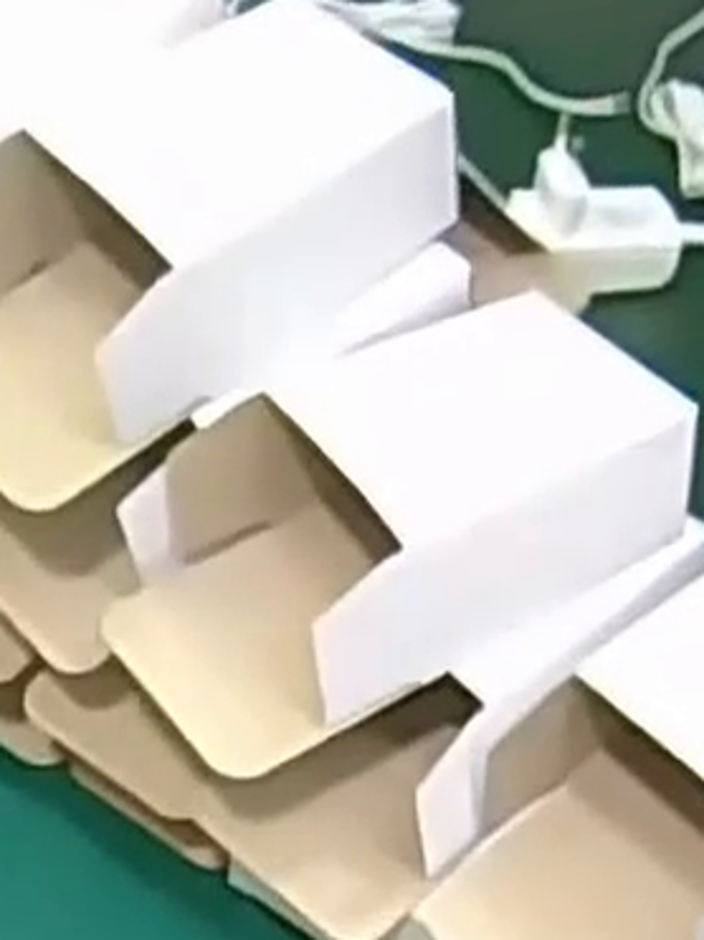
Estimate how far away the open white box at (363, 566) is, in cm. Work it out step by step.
Opposite edges: (122, 667), (640, 367)
True size ~ 14.9 cm
Size in pixels = sqrt((640 - 122)**2 + (667 - 367)**2) = 599 px
Focal length ~ 1880 px
Distance = focal length * true size / size in pixels = 1880 * 14.9 / 599 = 46.8 cm
